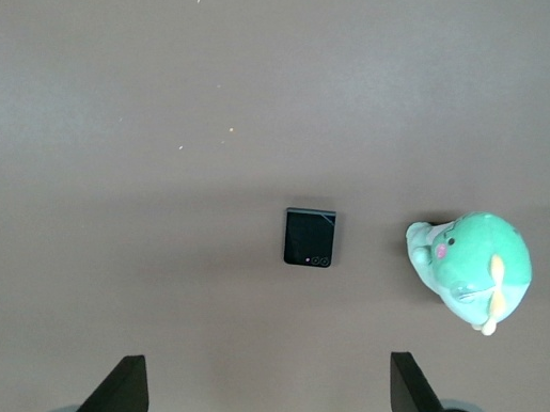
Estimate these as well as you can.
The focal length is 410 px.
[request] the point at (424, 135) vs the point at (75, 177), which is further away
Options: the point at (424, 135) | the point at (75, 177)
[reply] the point at (75, 177)
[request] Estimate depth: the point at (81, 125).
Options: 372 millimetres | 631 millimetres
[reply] 631 millimetres
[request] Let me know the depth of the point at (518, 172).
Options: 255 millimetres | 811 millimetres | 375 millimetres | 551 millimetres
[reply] 551 millimetres
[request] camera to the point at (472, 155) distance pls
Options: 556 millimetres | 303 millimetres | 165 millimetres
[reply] 556 millimetres
